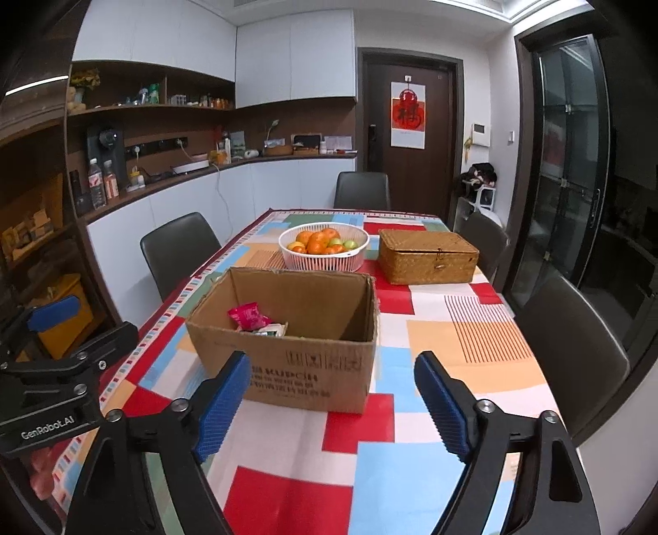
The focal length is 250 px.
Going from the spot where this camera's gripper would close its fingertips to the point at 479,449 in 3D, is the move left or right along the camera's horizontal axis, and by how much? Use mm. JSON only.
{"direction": "right", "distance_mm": 43}

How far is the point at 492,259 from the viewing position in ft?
2.229

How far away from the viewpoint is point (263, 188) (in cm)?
200.0

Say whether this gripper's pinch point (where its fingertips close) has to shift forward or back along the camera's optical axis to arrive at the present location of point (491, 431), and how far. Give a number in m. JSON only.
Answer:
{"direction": "back", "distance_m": 0.070}

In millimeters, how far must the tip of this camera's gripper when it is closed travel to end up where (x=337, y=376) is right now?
161

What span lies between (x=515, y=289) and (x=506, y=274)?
15.2 cm

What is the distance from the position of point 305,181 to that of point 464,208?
1.438m

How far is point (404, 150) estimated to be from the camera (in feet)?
6.915

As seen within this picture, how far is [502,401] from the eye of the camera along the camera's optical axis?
31.1 cm

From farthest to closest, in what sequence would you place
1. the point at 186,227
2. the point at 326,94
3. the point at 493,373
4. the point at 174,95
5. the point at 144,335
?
the point at 326,94 > the point at 174,95 > the point at 186,227 > the point at 144,335 > the point at 493,373

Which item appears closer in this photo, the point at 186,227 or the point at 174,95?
the point at 186,227

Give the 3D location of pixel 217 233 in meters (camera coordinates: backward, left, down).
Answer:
(-1.562, 0.772, -0.333)

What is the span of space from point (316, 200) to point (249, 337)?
1896mm

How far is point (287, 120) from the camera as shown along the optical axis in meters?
1.917

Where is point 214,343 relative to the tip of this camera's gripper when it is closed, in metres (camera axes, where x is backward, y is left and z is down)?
(-0.145, 0.142, 0.034)

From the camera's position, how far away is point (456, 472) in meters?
0.230

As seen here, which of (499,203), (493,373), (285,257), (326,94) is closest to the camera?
(493,373)

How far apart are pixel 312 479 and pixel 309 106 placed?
2.407 meters

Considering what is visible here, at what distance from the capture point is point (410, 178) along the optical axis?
7.354ft

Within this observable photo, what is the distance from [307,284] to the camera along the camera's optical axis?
0.383 metres

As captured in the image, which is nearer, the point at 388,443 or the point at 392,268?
the point at 388,443

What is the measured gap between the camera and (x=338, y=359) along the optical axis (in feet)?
0.845

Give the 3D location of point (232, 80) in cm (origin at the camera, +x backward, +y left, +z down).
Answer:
(-148.0, 83.2, -168.7)

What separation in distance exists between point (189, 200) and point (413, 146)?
197.4 cm

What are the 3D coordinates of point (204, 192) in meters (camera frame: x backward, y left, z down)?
(-1.362, 0.795, -0.564)

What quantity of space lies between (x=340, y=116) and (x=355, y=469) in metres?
2.327

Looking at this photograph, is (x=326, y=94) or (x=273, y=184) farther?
(x=273, y=184)
